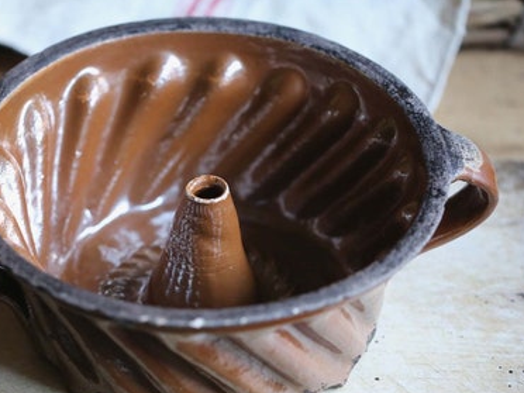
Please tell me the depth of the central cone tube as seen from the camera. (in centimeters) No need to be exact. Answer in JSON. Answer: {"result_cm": 75}
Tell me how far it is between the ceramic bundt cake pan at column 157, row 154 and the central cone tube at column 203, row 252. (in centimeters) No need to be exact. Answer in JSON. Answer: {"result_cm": 11}
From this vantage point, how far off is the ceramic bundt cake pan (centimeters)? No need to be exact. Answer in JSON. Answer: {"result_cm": 84}
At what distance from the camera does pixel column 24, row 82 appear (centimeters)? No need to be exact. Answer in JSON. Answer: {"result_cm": 77}
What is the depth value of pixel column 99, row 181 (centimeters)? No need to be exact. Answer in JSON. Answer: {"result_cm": 84}
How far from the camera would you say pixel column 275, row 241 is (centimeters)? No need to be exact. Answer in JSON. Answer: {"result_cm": 82}
